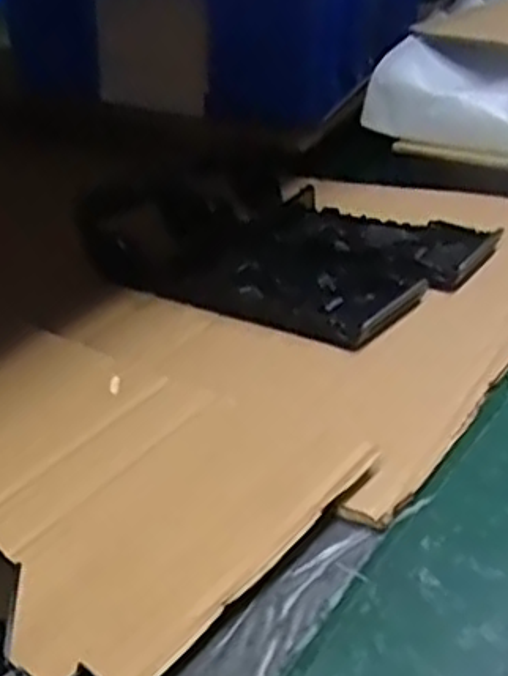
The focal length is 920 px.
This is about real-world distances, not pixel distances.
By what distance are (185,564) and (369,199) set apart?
0.45 metres

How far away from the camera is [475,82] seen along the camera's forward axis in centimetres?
73.4

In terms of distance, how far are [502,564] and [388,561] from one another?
0.04 m

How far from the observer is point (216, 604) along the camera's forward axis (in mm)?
323

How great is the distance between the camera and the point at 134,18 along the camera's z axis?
31.11 inches

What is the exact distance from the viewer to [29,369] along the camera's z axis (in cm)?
48.7

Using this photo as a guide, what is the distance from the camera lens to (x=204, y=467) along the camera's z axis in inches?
15.63

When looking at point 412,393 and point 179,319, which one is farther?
point 179,319

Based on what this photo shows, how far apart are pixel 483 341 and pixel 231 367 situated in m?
0.14

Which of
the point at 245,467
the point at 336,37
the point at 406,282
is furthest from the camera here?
the point at 336,37

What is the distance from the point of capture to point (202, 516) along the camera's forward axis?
1.198 feet

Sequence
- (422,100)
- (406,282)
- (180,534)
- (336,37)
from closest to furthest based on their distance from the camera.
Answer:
1. (180,534)
2. (406,282)
3. (422,100)
4. (336,37)

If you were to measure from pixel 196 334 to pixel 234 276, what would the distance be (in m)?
0.08

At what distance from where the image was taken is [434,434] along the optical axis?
16.69 inches

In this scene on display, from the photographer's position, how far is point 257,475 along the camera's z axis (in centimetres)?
39.0

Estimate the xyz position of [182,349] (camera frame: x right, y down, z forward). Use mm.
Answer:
(-39, 6, 499)

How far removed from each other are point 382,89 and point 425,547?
0.46m

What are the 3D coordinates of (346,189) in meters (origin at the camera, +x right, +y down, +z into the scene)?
(0.072, -0.115, 0.746)

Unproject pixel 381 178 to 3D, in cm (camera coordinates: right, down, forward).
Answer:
(9.8, -12.3, 74.3)

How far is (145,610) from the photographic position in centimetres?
32.2

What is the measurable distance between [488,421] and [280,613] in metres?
0.17

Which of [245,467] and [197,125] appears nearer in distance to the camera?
[245,467]

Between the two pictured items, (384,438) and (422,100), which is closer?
(384,438)
